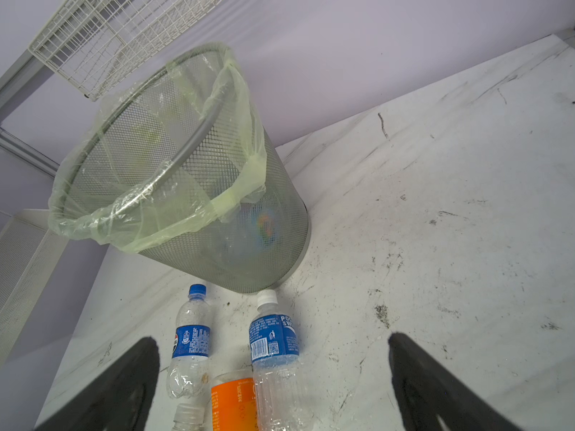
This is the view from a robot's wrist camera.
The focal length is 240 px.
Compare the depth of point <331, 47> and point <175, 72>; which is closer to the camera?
When point <331, 47> and point <175, 72> are compared by distance to the camera, the closer is point <175, 72>.

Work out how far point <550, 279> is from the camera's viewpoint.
Point <550, 279> has a depth from the camera of 283 mm.

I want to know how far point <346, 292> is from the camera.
From the viewpoint of this photo, point <346, 292> is 364 mm away.

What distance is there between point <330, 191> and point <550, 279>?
Straight-line distance, point <330, 191> to point <550, 279>: 290 mm.

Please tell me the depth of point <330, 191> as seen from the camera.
Point <330, 191> sits 462 mm from the camera.

